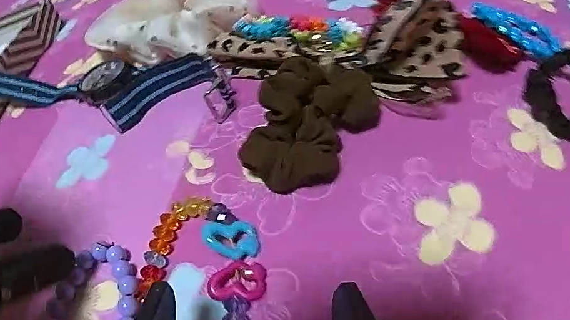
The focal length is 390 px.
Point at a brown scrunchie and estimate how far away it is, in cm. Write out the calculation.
Location: (295, 150)
Edge pixels: (260, 87), (340, 148)
Size in pixels = √((340 - 260)² + (148 - 87)²) = 101 px
True size ≈ 4.6 cm
Depth = focal length × true size / size in pixels = 390 × 4.6 / 101 = 17.8 cm
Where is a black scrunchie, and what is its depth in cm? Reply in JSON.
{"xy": [542, 91], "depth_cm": 15.5}
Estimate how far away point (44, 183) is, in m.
0.213
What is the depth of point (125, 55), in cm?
24.9
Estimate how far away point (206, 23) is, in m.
0.221
